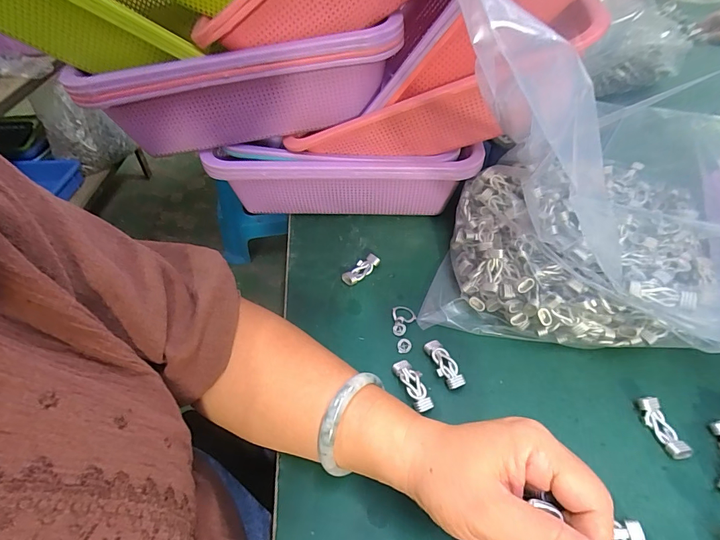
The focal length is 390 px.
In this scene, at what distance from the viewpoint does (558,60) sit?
14.5 centimetres

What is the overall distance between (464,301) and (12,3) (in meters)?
0.435

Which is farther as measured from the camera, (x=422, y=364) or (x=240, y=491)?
(x=240, y=491)

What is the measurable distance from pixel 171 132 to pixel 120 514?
322mm

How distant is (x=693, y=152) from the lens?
1.261 feet

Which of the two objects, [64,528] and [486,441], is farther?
[486,441]

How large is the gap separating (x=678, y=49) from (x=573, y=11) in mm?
561

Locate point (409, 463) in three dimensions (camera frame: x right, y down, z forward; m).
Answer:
(0.028, 0.108, 0.217)

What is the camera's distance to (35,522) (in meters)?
0.140

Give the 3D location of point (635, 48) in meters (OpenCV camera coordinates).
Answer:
(0.491, -0.396, 0.693)

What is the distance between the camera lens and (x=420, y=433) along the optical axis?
22.7 centimetres

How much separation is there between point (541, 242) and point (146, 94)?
1.189 feet

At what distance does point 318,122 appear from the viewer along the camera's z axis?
0.390m

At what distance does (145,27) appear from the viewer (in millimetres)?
299

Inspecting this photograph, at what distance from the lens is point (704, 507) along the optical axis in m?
0.267

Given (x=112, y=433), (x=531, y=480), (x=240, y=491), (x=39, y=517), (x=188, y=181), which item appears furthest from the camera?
(x=188, y=181)

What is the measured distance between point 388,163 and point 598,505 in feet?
1.040

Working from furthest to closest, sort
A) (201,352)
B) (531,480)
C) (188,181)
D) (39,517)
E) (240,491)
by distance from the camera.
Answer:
1. (188,181)
2. (240,491)
3. (201,352)
4. (531,480)
5. (39,517)

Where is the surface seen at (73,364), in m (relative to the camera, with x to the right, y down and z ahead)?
(-0.135, 0.045, 0.182)

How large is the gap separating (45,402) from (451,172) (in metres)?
0.355

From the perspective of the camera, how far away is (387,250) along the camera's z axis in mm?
437

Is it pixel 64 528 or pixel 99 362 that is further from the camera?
pixel 99 362

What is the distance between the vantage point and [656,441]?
0.969 feet
